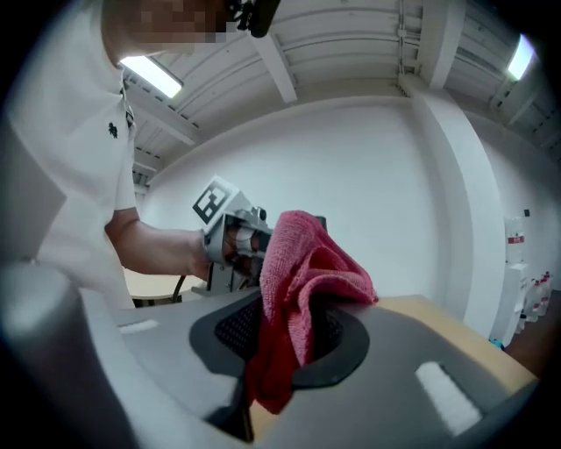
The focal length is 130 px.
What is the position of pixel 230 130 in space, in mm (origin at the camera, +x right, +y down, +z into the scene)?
(-676, -1237, 1504)

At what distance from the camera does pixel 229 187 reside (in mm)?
148

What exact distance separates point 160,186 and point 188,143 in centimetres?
124.5

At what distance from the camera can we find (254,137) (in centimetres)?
133.0

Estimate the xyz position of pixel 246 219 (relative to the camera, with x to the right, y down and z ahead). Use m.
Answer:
(-0.038, -0.003, 0.143)

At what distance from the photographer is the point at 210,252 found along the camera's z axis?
0.137 metres

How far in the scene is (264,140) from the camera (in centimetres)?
127.2

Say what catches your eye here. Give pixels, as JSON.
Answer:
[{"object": "cloth", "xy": [302, 288]}]

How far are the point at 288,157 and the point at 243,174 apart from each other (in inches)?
20.27

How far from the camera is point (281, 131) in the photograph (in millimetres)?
1199

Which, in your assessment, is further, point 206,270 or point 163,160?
point 163,160

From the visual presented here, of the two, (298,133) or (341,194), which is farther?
(298,133)

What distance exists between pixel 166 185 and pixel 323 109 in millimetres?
2867

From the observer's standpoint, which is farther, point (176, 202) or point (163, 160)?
point (163, 160)

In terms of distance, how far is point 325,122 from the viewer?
103.6cm

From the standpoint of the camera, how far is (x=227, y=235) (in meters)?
0.142

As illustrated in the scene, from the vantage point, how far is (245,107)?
1.393m
